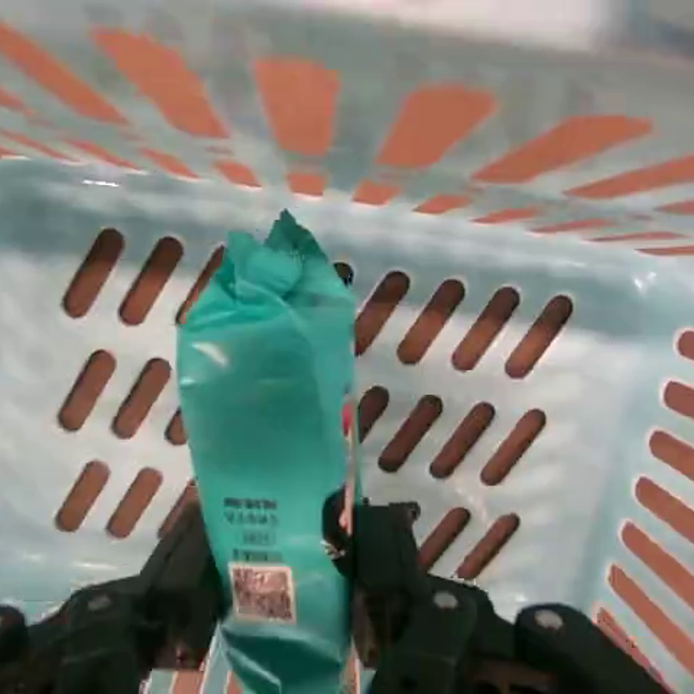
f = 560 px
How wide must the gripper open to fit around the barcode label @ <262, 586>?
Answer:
1.2 cm
